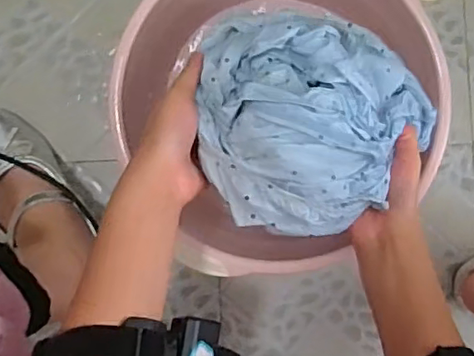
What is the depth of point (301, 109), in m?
0.403
